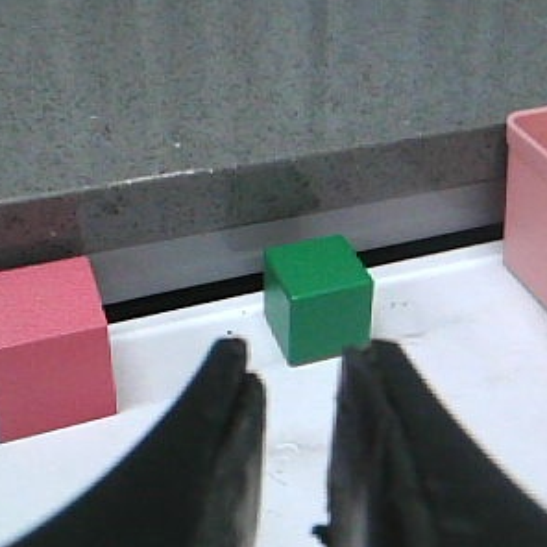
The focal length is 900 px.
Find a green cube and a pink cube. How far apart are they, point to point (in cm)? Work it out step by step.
Green cube: pixel (318, 287), depth ≈ 48.3 cm
Pink cube: pixel (43, 346), depth ≈ 42.8 cm
Difference in the image plane ≈ 13.2 cm
Depth difference = 48.3 - 42.8 = 5.5 cm
Distance = √(difference in the image plane² + depth difference²) = √(13.2² + 5.5²) = 14.3 cm
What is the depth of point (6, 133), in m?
0.52
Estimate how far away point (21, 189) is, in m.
0.47
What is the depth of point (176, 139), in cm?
52.0
